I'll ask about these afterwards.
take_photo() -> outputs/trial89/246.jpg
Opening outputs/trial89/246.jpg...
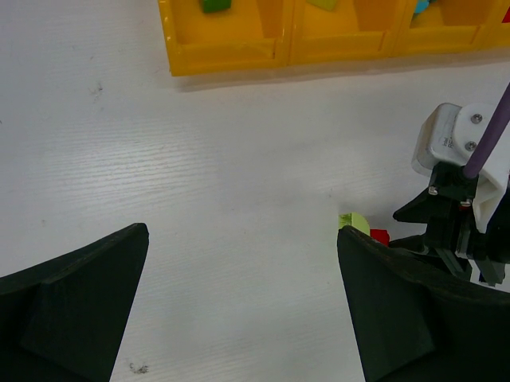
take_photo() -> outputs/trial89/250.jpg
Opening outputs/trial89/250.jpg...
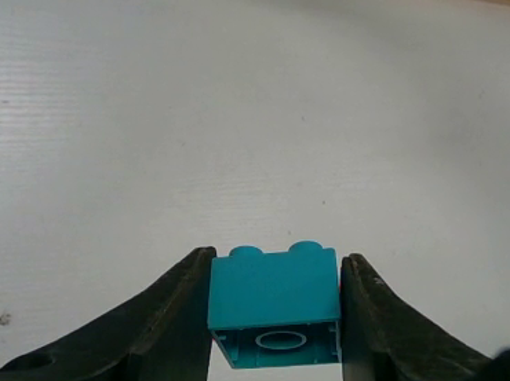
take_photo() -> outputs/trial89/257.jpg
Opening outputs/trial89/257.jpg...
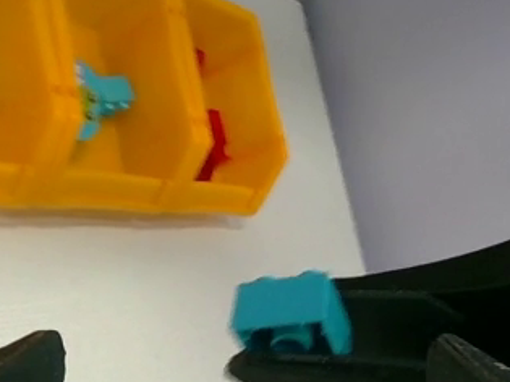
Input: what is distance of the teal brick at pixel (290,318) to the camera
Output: 7.6 inches
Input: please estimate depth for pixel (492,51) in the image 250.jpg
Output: 20.8 inches
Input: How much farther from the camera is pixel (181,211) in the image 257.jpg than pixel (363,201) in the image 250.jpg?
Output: 3.1 inches
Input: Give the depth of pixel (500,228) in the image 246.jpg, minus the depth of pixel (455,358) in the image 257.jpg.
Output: 3.2 inches
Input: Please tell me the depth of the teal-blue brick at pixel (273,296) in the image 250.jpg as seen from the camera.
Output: 5.1 inches
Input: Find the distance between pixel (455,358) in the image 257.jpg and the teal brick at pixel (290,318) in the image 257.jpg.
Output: 3.0 inches
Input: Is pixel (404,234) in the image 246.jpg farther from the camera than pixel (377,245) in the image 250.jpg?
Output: No
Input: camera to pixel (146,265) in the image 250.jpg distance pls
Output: 14.1 inches
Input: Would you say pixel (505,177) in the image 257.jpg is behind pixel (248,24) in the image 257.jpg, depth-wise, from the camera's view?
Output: Yes
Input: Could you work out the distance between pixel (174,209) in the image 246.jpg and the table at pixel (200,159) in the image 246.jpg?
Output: 2.2 inches
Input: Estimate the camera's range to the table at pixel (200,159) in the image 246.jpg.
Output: 12.5 inches
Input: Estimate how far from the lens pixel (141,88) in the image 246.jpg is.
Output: 12.6 inches
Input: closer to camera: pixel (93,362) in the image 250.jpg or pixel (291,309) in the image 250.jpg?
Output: Pixel (93,362) in the image 250.jpg
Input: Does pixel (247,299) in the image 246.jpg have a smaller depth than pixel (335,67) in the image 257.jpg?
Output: Yes
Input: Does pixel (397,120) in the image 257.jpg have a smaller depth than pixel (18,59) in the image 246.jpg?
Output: No
